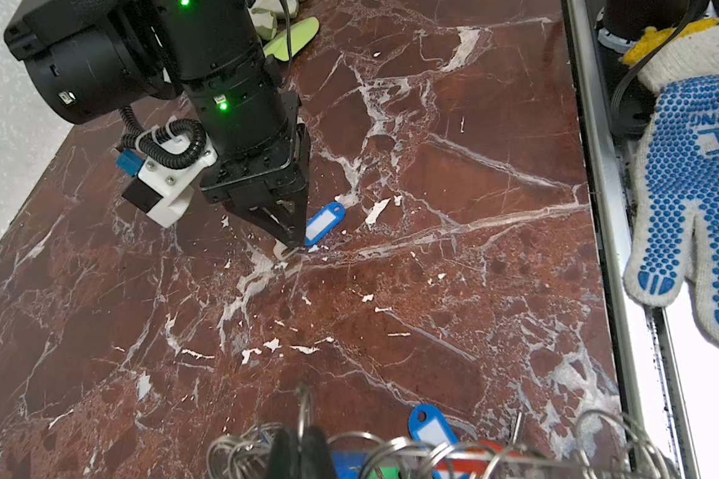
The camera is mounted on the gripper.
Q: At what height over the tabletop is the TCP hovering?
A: 186 mm.
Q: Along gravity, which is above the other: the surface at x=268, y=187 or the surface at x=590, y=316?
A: The surface at x=268, y=187.
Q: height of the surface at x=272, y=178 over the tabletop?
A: 105 mm.
